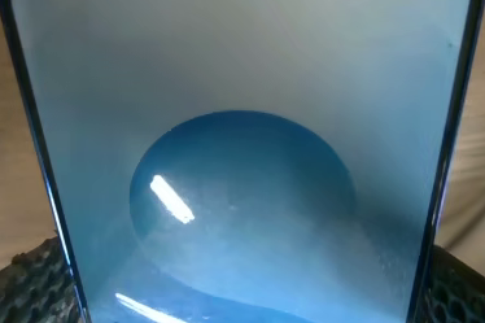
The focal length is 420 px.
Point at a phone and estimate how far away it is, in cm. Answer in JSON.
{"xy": [244, 64], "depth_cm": 6.9}
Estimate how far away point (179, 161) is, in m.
0.077
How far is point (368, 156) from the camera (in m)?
0.076
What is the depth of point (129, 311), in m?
0.093
